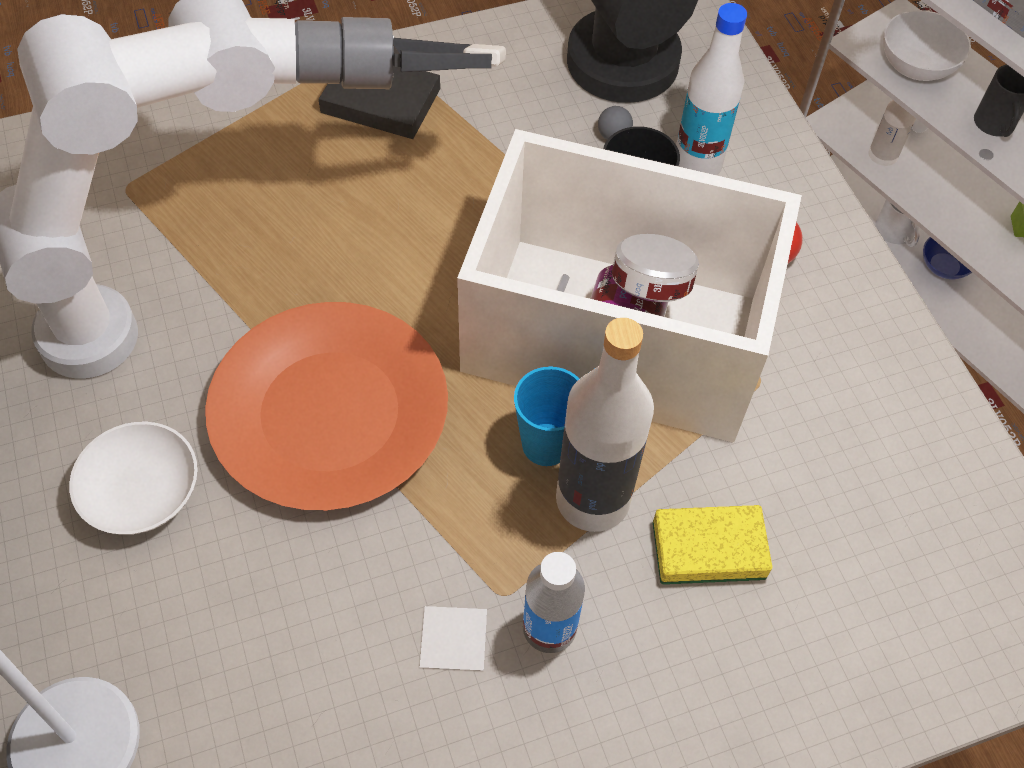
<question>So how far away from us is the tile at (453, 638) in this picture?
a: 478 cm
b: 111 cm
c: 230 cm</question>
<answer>b</answer>
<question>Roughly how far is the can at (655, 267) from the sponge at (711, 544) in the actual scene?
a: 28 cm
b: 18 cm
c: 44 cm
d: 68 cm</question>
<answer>a</answer>
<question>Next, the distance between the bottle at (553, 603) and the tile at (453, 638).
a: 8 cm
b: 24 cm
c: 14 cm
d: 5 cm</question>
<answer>c</answer>
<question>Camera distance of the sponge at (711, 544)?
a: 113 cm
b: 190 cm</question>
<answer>a</answer>
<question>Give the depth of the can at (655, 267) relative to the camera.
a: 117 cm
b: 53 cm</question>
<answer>a</answer>
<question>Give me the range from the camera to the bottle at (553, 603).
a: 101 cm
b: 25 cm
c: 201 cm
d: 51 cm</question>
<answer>a</answer>
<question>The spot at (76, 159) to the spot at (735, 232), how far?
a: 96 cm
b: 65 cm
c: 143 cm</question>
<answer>b</answer>
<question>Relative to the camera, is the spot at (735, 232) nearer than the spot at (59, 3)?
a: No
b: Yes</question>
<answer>b</answer>
